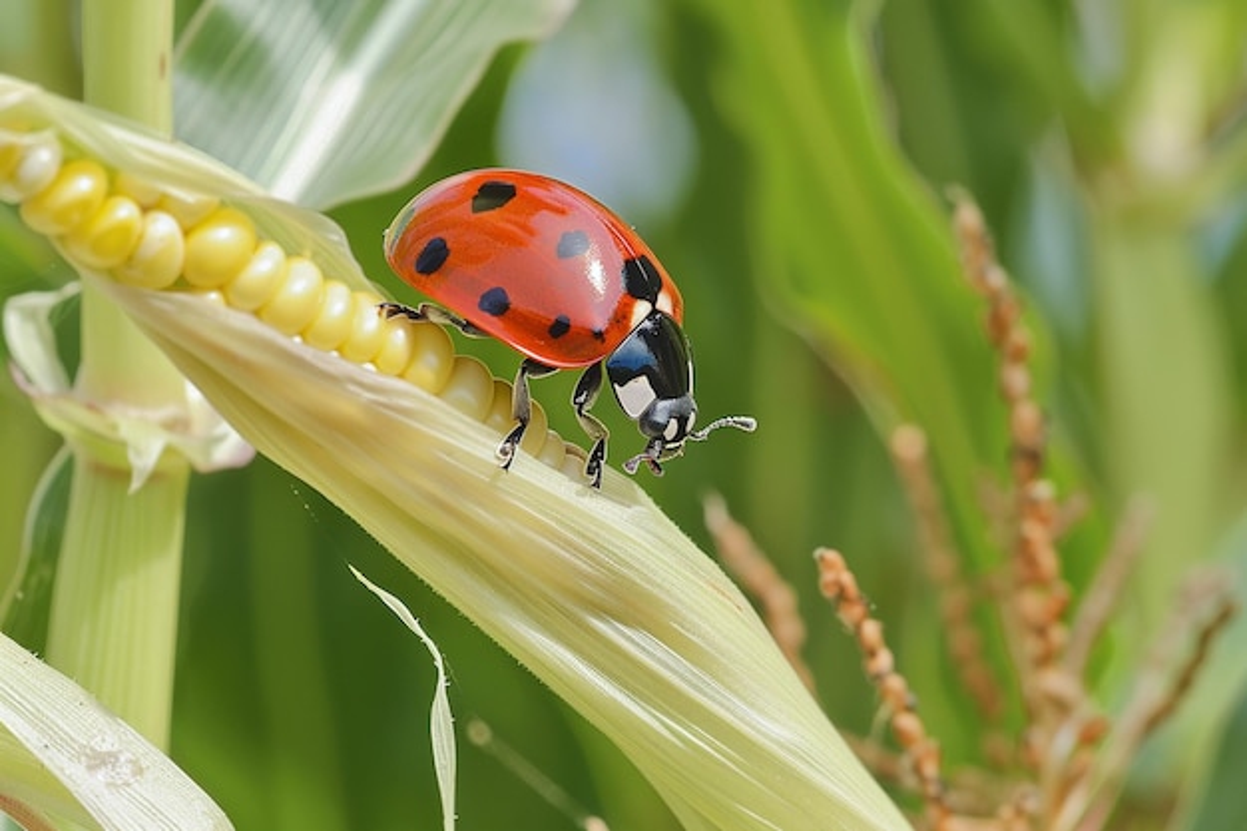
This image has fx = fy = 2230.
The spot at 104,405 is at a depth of 18.7 centimetres.
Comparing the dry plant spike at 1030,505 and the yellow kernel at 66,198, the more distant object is the dry plant spike.
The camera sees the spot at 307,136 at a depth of 22.5 centimetres.
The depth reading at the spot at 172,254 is 16.4 centimetres.
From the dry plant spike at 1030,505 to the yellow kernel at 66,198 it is 11.0 centimetres.
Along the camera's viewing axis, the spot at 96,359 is 18.7 centimetres out.
